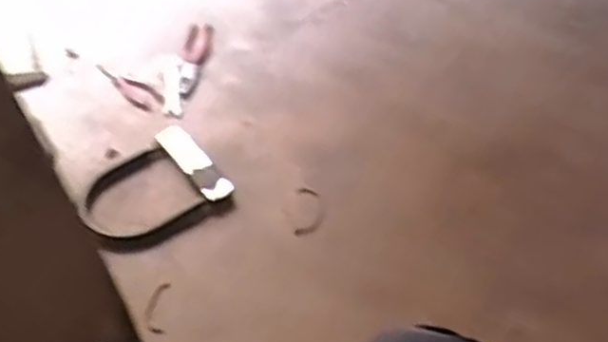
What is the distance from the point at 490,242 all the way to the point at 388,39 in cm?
57.6

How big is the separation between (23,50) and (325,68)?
58.1 centimetres

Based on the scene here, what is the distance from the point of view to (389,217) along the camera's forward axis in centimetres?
116.1

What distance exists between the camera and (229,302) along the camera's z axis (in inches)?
41.84

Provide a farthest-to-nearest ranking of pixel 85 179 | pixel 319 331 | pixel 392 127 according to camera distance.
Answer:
pixel 392 127 > pixel 85 179 > pixel 319 331

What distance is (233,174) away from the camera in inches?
48.45

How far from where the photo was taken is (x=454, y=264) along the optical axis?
1095 millimetres

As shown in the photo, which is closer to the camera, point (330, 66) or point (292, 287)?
point (292, 287)

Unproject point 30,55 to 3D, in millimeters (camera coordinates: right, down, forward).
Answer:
(-520, -221, 1452)

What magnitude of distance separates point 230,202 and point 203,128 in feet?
0.653

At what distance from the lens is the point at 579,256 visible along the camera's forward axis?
3.624ft

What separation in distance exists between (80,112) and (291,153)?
383 mm

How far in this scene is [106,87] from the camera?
54.30 inches

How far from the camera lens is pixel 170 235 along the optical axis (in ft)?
3.748

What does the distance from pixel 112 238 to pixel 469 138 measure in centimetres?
61.8

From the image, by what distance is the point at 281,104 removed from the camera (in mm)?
1368

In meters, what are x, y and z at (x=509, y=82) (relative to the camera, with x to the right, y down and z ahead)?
(0.440, -0.190, 1.578)

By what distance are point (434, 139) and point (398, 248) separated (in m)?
0.294

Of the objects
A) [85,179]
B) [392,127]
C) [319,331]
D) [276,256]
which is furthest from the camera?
[392,127]

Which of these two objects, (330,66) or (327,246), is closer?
(327,246)

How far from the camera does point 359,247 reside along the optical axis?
1.127 m

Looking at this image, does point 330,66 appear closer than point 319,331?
No

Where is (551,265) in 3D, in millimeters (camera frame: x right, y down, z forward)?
(364, 139, 1093)
